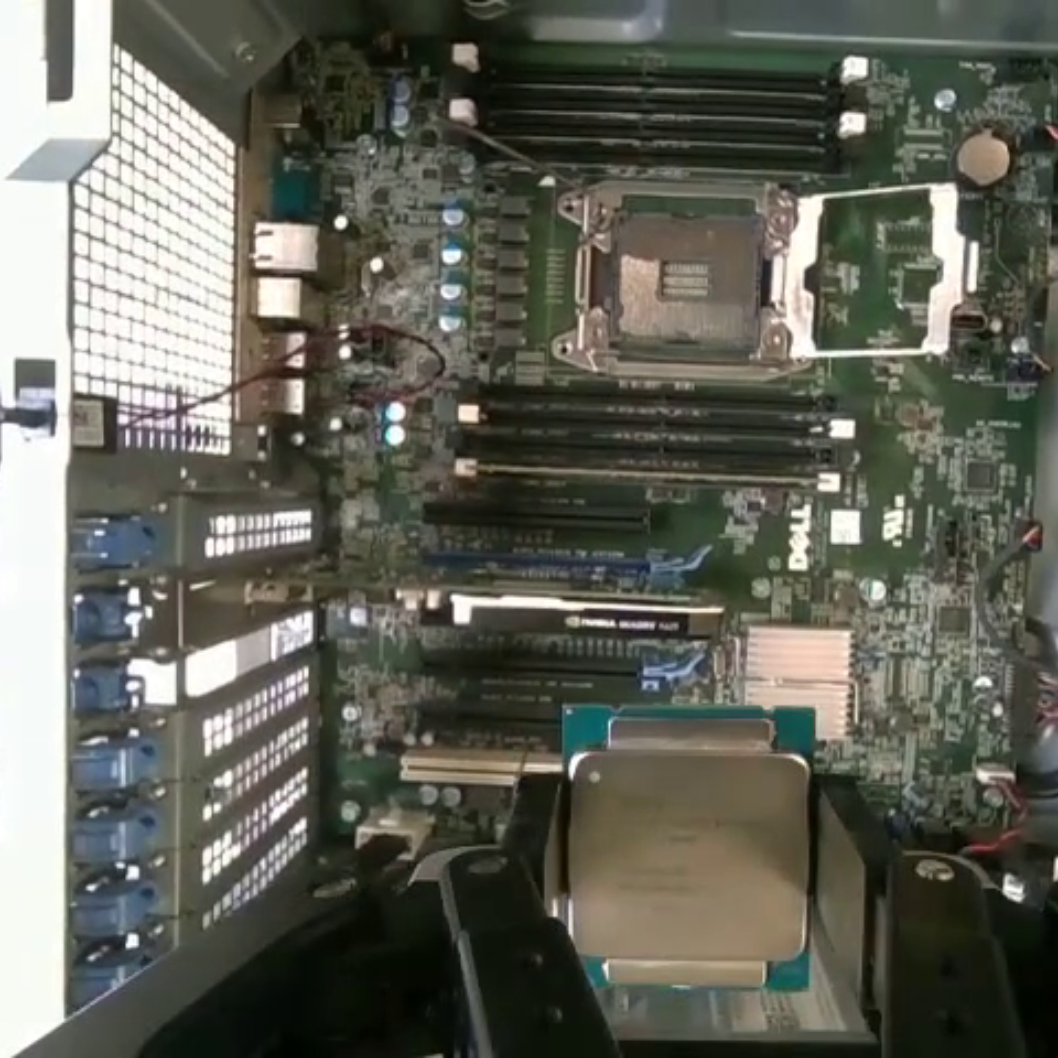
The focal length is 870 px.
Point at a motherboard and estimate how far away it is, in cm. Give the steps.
Position in the image: (671, 430)
Edge pixels: (299, 436), (1035, 455)
Apparent size = √((1035 - 299)² + (455 - 436)²) = 736 px
Actual size ≈ 29.6 cm
Depth = focal length × actual size / apparent size = 870 × 29.6 / 736 = 35.0 cm
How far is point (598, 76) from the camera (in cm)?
33.9
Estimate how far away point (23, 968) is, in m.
0.209
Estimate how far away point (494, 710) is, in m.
0.354
